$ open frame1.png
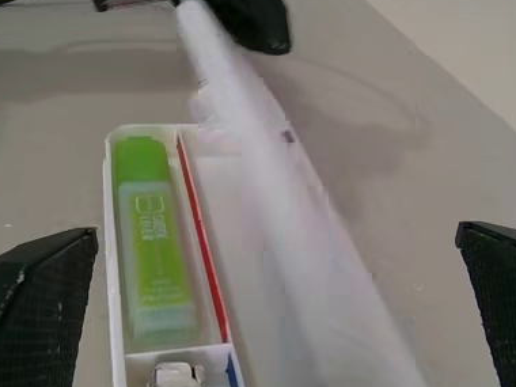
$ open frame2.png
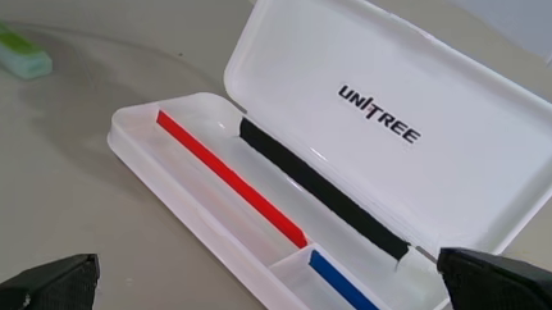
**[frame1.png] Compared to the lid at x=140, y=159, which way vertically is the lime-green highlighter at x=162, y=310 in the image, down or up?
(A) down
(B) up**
A

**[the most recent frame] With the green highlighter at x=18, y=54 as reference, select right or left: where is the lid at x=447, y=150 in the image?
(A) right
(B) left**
A

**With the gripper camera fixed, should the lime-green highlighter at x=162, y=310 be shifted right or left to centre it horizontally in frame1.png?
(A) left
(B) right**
B

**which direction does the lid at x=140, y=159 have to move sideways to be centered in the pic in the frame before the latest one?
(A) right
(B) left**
A

